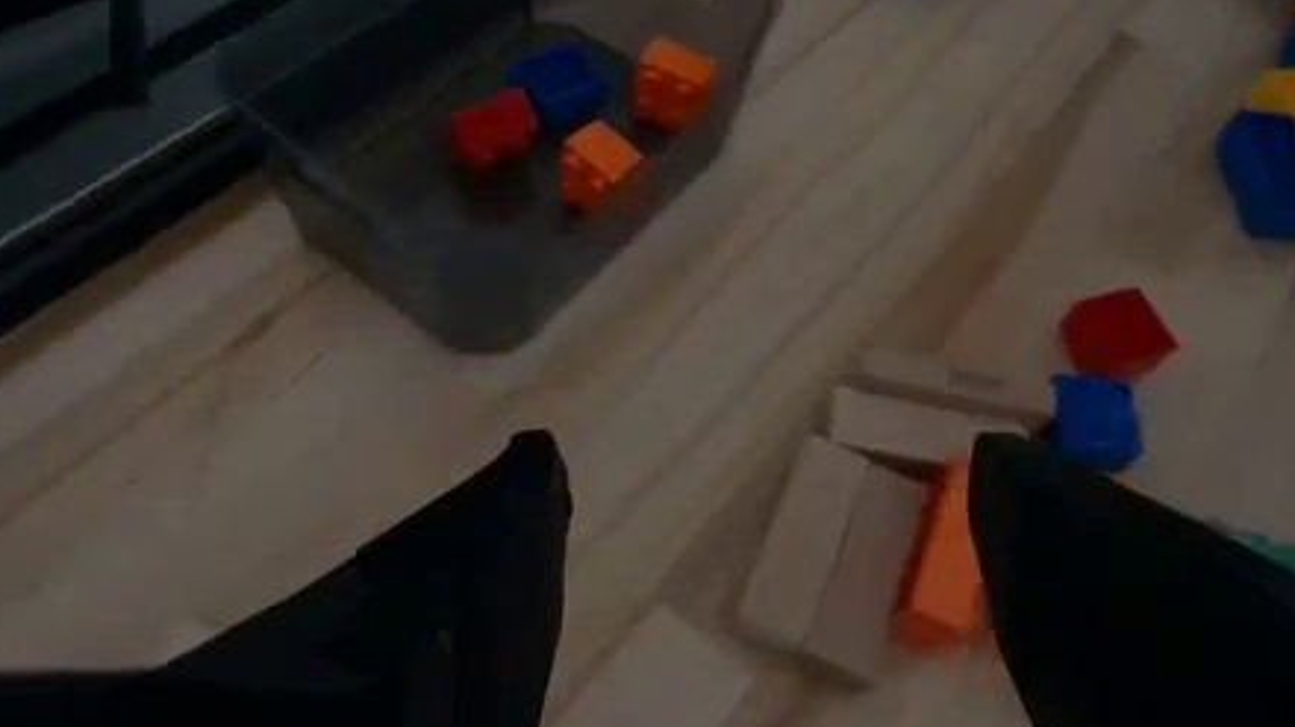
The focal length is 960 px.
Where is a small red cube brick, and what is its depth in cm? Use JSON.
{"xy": [1119, 339], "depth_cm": 38.8}
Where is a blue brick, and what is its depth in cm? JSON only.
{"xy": [1264, 154], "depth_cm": 46.2}
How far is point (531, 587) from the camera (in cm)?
8.7
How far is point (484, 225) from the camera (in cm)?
40.6
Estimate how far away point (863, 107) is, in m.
0.478
